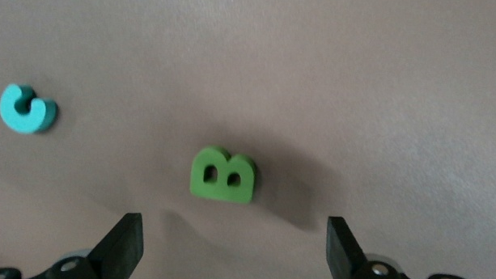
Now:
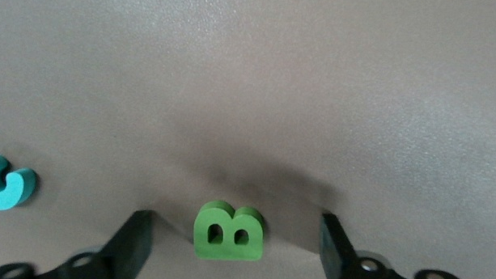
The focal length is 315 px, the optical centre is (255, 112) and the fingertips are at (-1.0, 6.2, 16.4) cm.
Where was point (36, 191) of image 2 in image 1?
[55, 120]
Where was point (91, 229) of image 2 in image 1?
[99, 162]
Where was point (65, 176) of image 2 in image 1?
[82, 109]
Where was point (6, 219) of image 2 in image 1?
[25, 144]
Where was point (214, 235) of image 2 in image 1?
[209, 176]
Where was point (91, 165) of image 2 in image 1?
[105, 103]
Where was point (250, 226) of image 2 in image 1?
[243, 171]
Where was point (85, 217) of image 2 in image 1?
[95, 150]
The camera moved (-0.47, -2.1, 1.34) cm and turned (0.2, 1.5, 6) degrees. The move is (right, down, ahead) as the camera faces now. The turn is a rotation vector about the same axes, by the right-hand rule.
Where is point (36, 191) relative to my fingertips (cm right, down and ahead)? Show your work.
Match in image 1: (55, 120)
Lens distortion: small
With the camera's turn undone = (55, 120) rotated by (-0.2, -1.5, -6) degrees = (45, 143)
Parallax in y = 143 - 191 = -48 px
Pixels from centre = 143 - 112 = 31 px
Depth = (focal length * move down - pixels from centre * move ahead) / parallax = (315 * (-2.1) - 31 * 1.34) / (-48) = (-661.5 - 41.54) / (-48) = -703.04 / (-48) = 14.6 cm
Right of the camera = (x - centre x) * depth / focal length = (36 - 255) * 14.6 / 315 = -10.2 cm
Down from the camera = (y - centre y) * depth / focal length = (191 - 112) * 14.6 / 315 = 3.7 cm
Offset = (right, down, depth) - fingertips = (-10.2, 3.7, 14.6) - (-1.0, 6.2, 16.4) = (-9.2, -2.5, -1.8) cm
Would the fingertips close on that exact spot? no
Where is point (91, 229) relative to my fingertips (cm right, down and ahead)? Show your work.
Match in image 1: (99, 162)
Lens distortion: small
With the camera's turn undone = (99, 162) rotated by (-0.2, -1.5, -6) degrees = (95, 180)
Parallax in y = 180 - 229 = -49 px
Pixels from centre = 180 - 112 = 68 px
Depth = (focal length * move down - pixels from centre * move ahead) / parallax = (315 * (-2.1) - 68 * 1.34) / (-49) = (-661.5 - 91.12) / (-49) = -752.62 / (-49) = 15.4 cm
Right of the camera = (x - centre x) * depth / focal length = (91 - 255) * 15.4 / 315 = -8.0 cm
Down from the camera = (y - centre y) * depth / focal length = (229 - 112) * 15.4 / 315 = 5.7 cm
Offset = (right, down, depth) - fingertips = (-8.0, 5.7, 15.4) - (-1.0, 6.2, 16.4) = (-7.0, -0.5, -1.0) cm
Would the fingertips close on that exact spot? no
